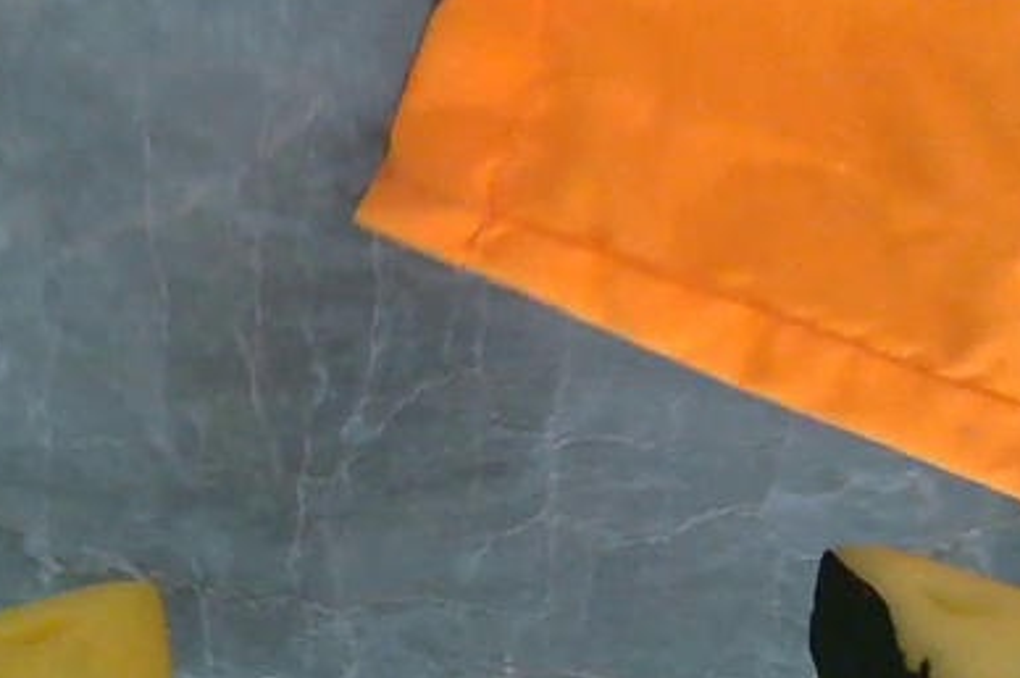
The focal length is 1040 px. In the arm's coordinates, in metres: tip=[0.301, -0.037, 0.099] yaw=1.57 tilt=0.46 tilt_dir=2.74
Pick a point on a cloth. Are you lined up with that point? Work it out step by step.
Cloth: pixel (874, 61)
Going straight down, the gripper lands at: (394, 403)
Error right in the image ≈ 0.088 m
Error up in the image ≈ 0.060 m
Image right, in the arm's axes = (cos(yaw), sin(yaw)) = (cos(1.57), sin(1.57)) = (0.001, 1.000)
Image up, in the arm's axes = (-sin(yaw), cos(yaw)) = (-1.000, 0.001)
Move = error right * image right + error up * image up = 0.088 * (0.001, 1.000) + 0.060 * (-1.000, 0.001) = (-0.060, 0.088) m
Target = tip + move = (0.301, -0.037) + (-0.060, 0.088) = (0.241, 0.051) m
Distance to move = sqrt((-0.060)^2 + 0.088^2) = 0.107 m
Lined up (within 0.02 m)? 0.107 >= 0.02, so no
